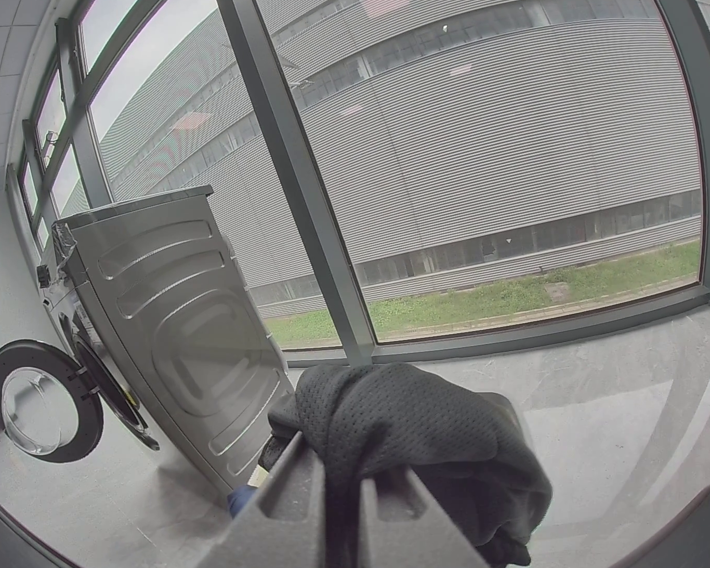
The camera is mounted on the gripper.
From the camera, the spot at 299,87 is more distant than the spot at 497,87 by 162 mm.
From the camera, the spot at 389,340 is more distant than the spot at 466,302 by 154 mm.
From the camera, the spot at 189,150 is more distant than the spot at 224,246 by 368 mm.
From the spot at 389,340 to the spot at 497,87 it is 995 mm.
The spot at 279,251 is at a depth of 1096 mm.
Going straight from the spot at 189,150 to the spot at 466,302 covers 1365 mm.
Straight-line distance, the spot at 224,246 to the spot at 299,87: 628 mm.
